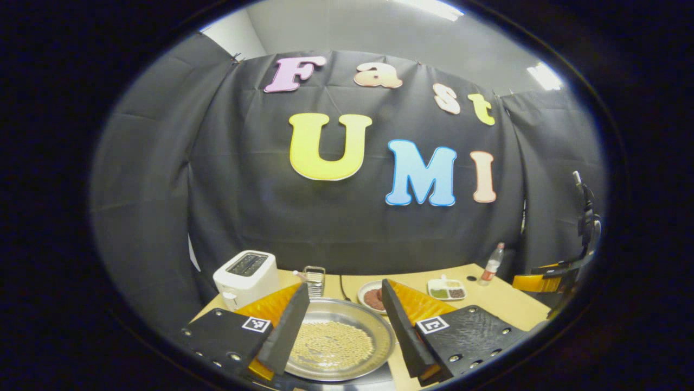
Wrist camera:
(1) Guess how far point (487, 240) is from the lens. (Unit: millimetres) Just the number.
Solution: 783
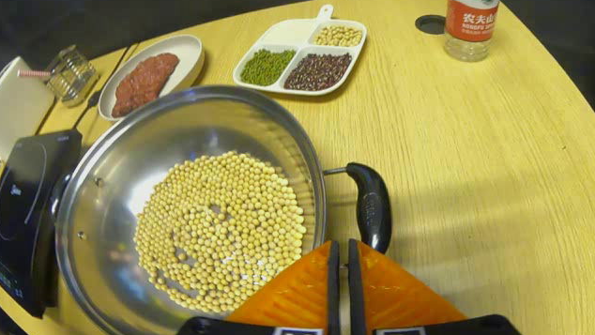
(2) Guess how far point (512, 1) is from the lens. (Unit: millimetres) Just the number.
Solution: 400
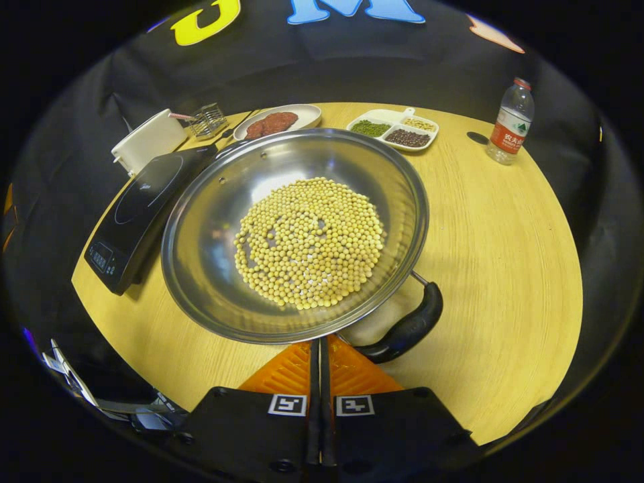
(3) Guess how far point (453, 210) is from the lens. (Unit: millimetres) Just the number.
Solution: 240
